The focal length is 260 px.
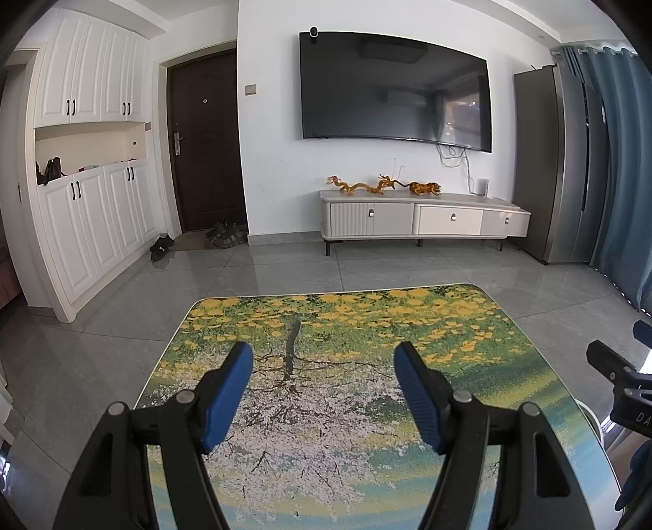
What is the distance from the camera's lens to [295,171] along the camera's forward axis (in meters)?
1.814

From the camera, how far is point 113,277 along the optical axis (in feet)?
5.146

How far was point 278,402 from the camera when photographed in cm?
26.6

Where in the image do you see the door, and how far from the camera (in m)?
(206, 148), 2.206 m

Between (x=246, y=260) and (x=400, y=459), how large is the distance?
1746 millimetres

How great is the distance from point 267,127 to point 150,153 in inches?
54.16

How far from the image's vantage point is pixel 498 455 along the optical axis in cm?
16.6

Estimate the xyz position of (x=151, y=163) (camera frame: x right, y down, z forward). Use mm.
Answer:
(-1752, -1047, 2015)

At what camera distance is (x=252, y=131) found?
1.676 metres

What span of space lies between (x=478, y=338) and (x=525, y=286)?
146.5cm

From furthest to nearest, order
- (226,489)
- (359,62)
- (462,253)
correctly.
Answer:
(462,253), (359,62), (226,489)

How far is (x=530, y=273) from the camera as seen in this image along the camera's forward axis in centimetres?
147.5

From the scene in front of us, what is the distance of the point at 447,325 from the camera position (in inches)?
14.84

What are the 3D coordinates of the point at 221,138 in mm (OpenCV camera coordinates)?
(-1021, -1258, 2167)

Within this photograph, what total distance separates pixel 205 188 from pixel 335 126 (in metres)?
1.501

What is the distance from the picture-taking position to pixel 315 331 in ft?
1.270

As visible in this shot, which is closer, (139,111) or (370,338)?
(370,338)

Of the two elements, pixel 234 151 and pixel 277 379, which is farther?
pixel 234 151
